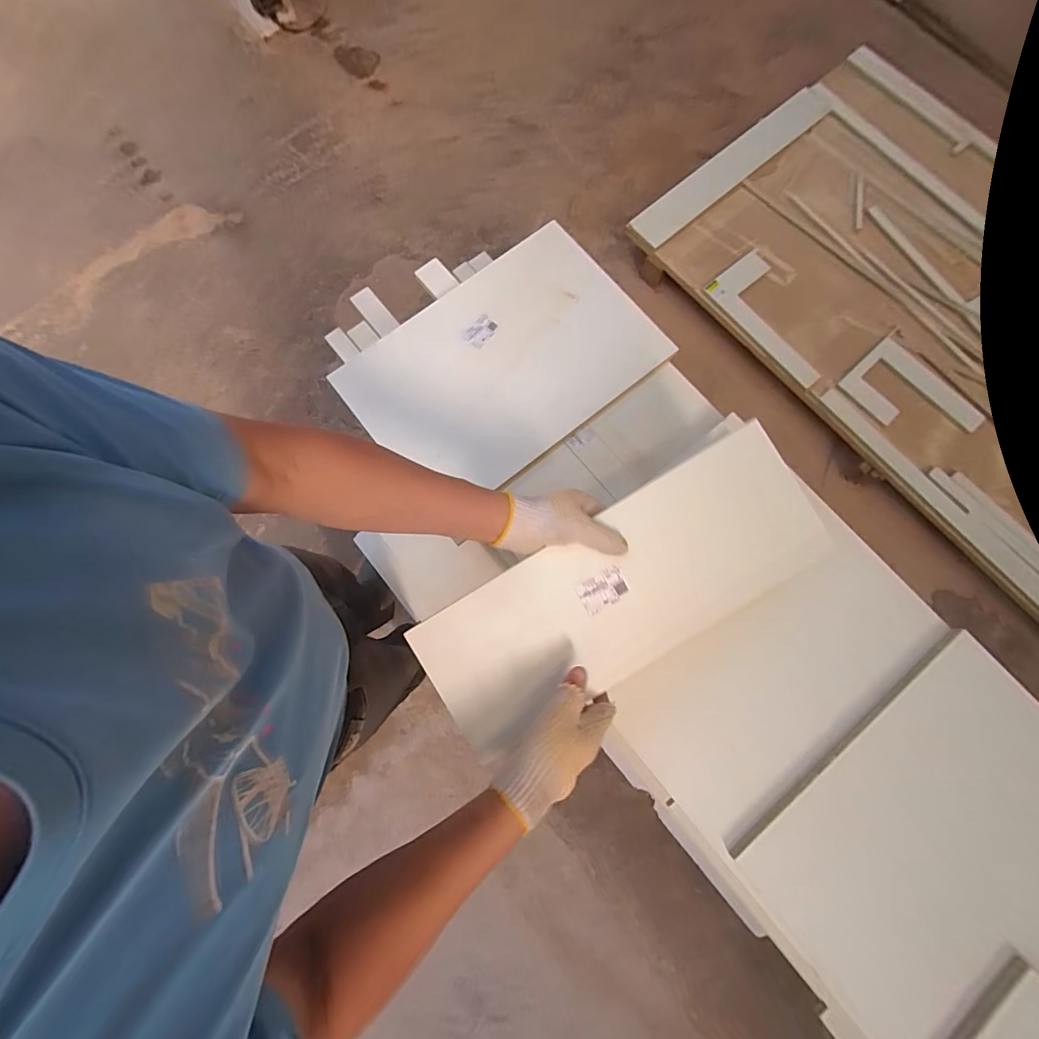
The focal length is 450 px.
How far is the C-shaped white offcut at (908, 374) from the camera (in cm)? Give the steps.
Opposite edges: (872, 349), (973, 432)
True span: about 40.6 cm
Span in pixels = sqrt((973 - 872)^2 + (432 - 349)^2) = 131 px
Distance = focal length * true span / span in pixels = 450 * 40.6 / 131 = 139.5 cm
